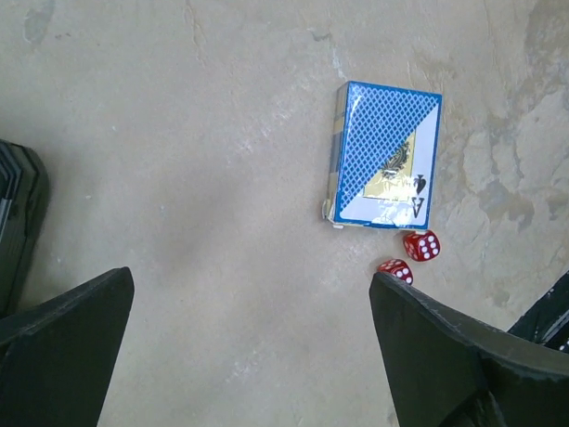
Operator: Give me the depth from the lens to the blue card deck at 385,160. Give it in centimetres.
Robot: 25.9 cm
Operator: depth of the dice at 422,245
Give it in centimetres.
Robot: 27.3 cm
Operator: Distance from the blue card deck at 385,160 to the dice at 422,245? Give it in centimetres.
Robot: 6.4 cm
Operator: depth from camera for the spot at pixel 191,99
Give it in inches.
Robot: 10.0 in
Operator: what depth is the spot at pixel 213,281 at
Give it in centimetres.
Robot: 26.6 cm
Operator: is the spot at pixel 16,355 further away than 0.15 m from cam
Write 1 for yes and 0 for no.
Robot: 0
